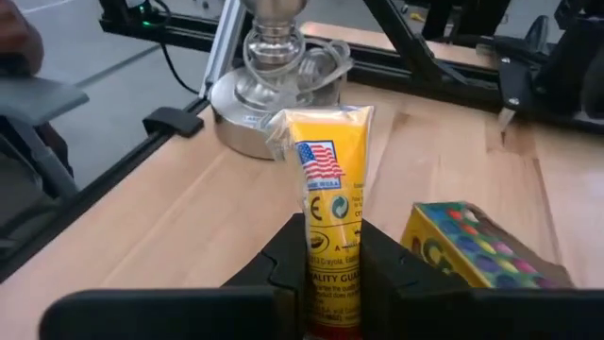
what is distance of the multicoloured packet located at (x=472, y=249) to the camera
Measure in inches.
3.9 in
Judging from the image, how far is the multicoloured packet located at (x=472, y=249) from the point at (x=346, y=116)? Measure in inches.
2.4 in
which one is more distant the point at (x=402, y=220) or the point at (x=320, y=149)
The point at (x=402, y=220)
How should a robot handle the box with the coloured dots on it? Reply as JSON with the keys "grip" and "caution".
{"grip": "hold it by two opposite sides", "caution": "squeeze gently so the box isn't crushed"}
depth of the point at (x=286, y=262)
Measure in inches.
2.7 in
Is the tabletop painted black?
No, the tabletop is a light wood colour.
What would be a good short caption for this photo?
Gripper holding a printed packet
